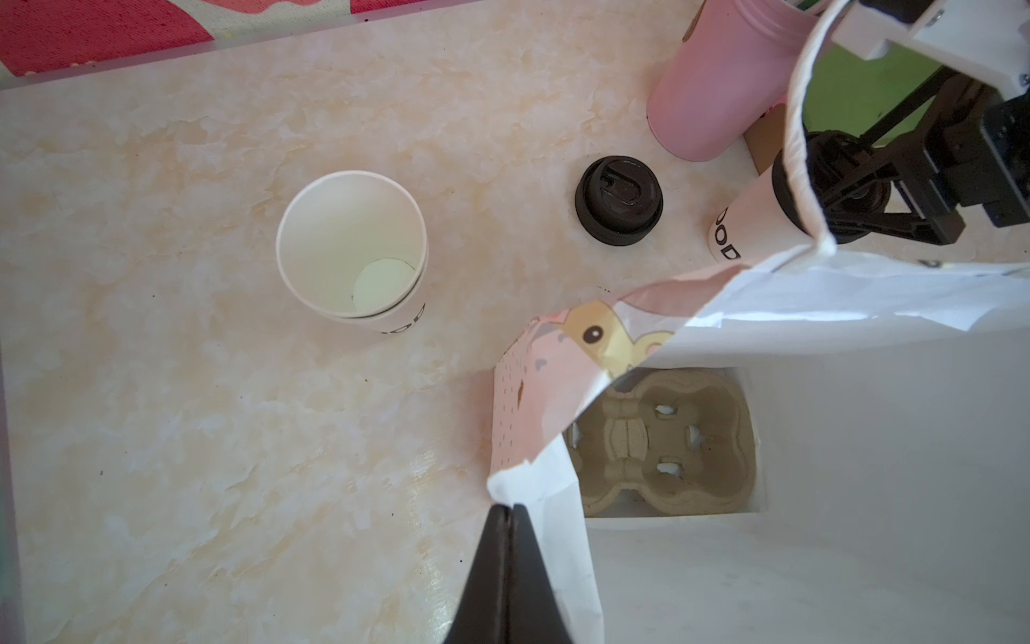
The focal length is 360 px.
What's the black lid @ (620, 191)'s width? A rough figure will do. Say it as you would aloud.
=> Nine centimetres.
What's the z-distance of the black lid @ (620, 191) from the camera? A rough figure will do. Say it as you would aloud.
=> Thirty-six centimetres.
